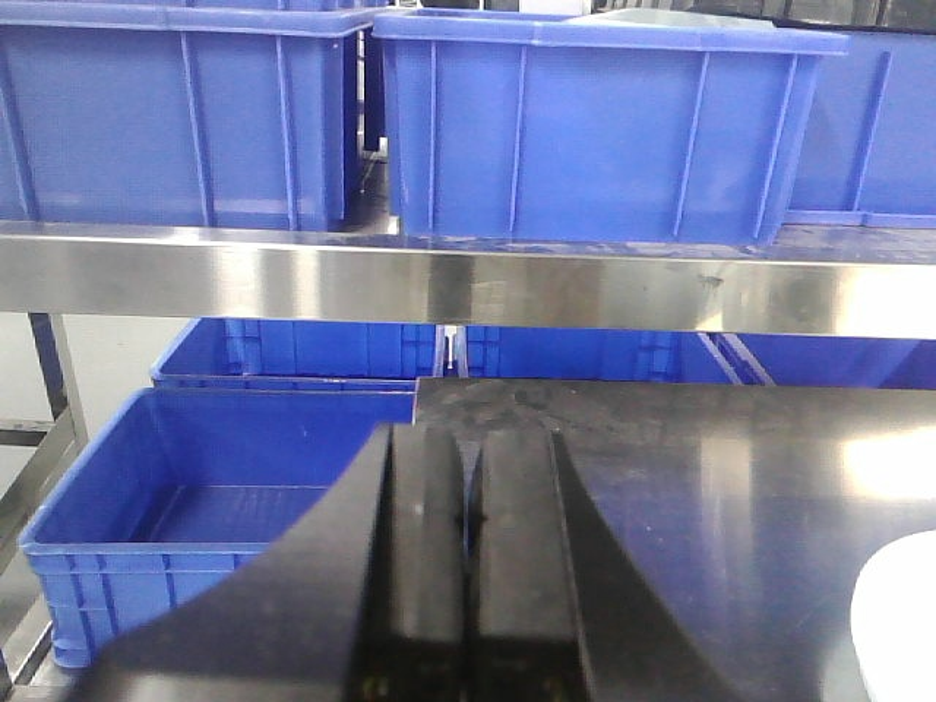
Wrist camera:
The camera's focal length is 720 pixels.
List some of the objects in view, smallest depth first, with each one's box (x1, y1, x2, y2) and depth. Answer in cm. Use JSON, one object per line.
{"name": "metal shelf", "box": [415, 379, 936, 702], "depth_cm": 42.4}
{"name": "metal shelf", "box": [0, 164, 936, 338], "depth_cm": 53.0}
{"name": "blue plastic bin", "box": [0, 0, 380, 230], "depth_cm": 53.2}
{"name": "blue plastic bin", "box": [374, 10, 847, 243], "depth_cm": 55.1}
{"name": "blue plastic bin", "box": [788, 32, 936, 227], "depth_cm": 66.3}
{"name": "blue plastic bin", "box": [20, 389, 412, 667], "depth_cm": 105.0}
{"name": "blue plastic bin", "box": [152, 319, 445, 392], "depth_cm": 125.3}
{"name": "blue plastic bin", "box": [465, 326, 728, 383], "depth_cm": 134.0}

